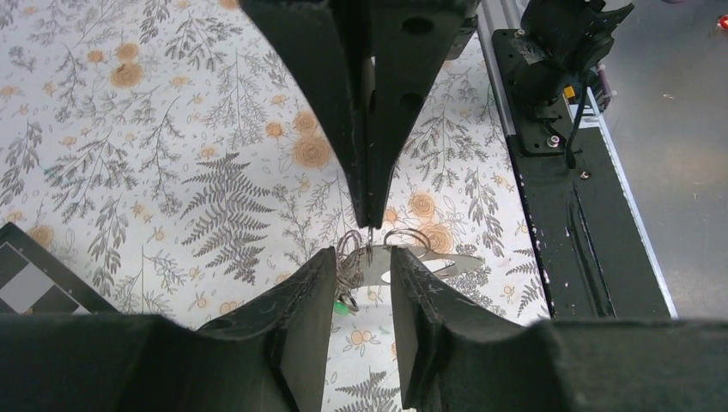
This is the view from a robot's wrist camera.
So is the green-tagged key at (343, 307) left of the fingers, or right of them? Return JSON.
Answer: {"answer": "left"}
What distance along the pointing axis separates the jaws from the flat grey plate at (455, 262)? (in millimeters) Return JSON.
Answer: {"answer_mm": 127}
In this picture, how far from the camera is the green-tagged key at (343, 307)? (in millimeters) Return JSON.
Answer: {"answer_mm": 364}
